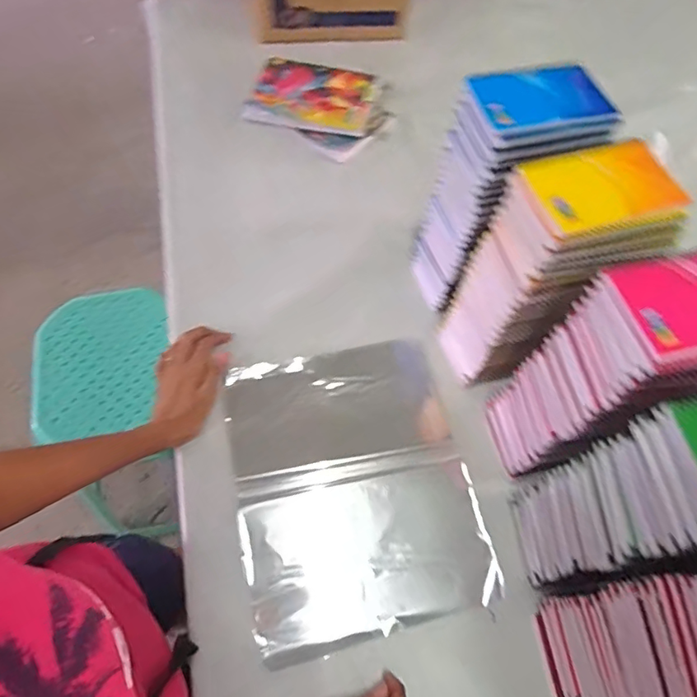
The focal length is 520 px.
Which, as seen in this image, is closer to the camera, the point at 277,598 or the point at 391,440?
the point at 277,598

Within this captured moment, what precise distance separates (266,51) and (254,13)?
0.192 ft

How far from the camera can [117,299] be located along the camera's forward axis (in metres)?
0.94

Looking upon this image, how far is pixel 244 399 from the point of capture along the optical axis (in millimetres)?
621

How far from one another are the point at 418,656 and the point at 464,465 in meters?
0.20

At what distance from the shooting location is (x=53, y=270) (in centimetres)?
159.8

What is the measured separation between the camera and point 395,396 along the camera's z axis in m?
0.63

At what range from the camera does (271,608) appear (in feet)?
1.68

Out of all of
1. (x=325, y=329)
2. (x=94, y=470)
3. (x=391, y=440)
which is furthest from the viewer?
(x=325, y=329)

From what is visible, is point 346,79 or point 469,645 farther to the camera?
point 346,79

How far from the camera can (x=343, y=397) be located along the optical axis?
631 mm

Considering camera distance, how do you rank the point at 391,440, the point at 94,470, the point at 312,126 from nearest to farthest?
the point at 94,470 → the point at 391,440 → the point at 312,126

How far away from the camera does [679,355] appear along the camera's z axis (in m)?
0.37

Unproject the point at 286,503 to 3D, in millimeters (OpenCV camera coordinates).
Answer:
(-68, 170, 567)

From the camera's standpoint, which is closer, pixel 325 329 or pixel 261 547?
pixel 261 547

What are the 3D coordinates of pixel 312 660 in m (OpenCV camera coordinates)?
(-0.035, 0.301, 0.499)

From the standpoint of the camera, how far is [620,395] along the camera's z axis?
40.6 cm

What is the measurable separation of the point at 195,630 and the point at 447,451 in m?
0.32

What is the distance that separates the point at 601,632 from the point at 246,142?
76.1 cm

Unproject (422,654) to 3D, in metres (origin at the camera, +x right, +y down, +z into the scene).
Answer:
(0.073, 0.304, 0.513)

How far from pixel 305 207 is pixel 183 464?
0.40 metres

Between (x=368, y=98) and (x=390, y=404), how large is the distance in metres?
0.51

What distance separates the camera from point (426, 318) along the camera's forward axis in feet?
2.27
